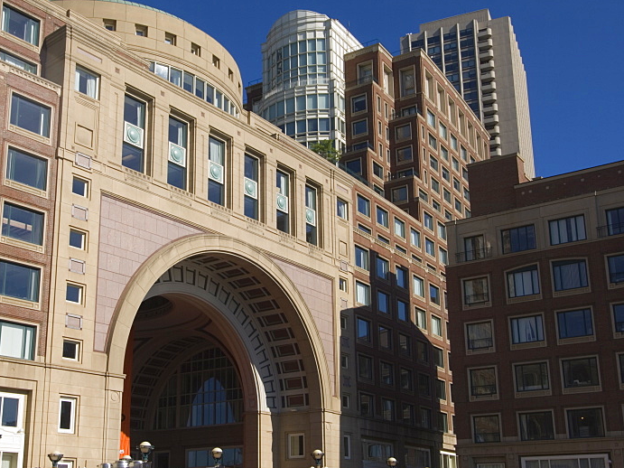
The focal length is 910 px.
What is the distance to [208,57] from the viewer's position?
7478 cm

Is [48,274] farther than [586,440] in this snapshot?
No

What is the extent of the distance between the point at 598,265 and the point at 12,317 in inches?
1790

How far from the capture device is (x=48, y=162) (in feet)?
170

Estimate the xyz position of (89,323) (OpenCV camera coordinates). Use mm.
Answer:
(-12723, 5154, 51620)

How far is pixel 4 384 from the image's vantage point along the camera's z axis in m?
45.8

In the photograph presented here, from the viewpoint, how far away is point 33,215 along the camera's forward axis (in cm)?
5017

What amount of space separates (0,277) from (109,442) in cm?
1103

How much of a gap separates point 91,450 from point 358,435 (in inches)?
1241

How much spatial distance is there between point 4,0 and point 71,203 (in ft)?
44.3

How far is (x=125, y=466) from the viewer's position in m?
45.5

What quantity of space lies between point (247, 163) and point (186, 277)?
413 inches

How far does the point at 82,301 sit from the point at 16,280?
4.58m

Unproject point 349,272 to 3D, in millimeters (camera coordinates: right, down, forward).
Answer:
(3268, 3322, 79372)

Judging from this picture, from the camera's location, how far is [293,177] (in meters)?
74.0

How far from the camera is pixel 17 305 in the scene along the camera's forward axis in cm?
4775

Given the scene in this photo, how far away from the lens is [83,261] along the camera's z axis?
52157mm

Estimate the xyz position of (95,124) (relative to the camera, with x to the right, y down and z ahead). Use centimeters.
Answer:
(-1339, -678, 5541)

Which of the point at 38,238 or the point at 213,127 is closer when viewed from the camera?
the point at 38,238

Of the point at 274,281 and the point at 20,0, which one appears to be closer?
the point at 20,0

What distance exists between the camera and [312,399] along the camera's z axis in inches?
2809
